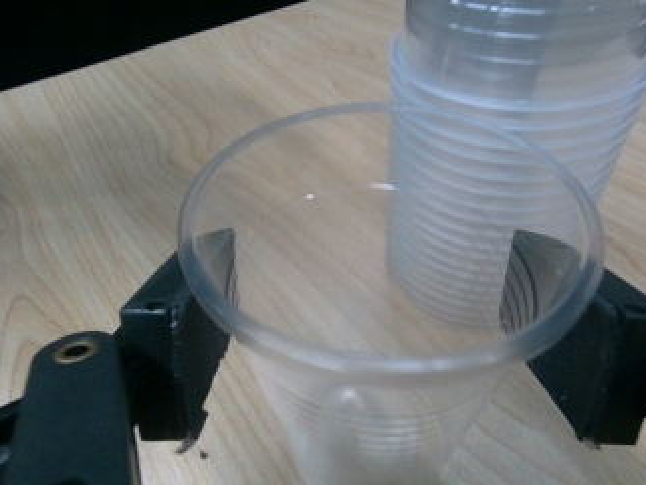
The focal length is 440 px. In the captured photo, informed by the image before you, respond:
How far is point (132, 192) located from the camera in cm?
24.1

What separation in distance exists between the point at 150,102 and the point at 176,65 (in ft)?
0.211

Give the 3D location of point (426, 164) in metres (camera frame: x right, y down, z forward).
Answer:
(0.027, -0.020, 0.113)

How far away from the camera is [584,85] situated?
0.324 feet

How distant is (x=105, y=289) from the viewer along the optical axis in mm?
192

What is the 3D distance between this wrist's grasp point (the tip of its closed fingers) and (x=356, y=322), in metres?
0.053

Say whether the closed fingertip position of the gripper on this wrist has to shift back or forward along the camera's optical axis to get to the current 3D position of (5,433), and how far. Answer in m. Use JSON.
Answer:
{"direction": "back", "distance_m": 0.052}

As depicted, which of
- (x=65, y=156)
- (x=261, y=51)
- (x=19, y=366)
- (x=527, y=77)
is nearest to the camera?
(x=527, y=77)

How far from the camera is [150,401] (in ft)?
0.225

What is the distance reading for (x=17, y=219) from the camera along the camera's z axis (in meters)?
0.232

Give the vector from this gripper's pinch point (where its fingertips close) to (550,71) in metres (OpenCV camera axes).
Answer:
(0.041, -0.045, -0.015)

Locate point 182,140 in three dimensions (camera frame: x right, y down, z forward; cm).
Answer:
(-8.9, -6.5, 27.8)

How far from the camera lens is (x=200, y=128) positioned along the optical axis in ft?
0.945

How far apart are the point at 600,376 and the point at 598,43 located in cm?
7.1

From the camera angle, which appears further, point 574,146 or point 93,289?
point 93,289

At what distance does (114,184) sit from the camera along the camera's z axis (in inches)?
9.78

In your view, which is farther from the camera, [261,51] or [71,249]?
[261,51]

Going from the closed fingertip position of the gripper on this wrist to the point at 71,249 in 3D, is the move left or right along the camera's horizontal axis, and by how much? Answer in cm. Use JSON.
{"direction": "left", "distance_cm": 13.1}

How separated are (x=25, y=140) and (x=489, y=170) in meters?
0.306

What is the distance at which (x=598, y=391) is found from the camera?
0.233 feet

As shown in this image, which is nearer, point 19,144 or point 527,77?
point 527,77

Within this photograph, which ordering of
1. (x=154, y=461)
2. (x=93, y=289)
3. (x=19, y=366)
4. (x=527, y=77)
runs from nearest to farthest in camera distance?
(x=527, y=77) < (x=154, y=461) < (x=19, y=366) < (x=93, y=289)

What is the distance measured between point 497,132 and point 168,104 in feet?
0.883

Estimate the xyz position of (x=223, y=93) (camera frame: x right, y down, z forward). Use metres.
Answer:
(-0.073, -0.109, 0.321)

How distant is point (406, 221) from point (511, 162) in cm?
3.9

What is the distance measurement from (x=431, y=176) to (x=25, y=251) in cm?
20.1

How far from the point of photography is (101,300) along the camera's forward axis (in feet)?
0.615
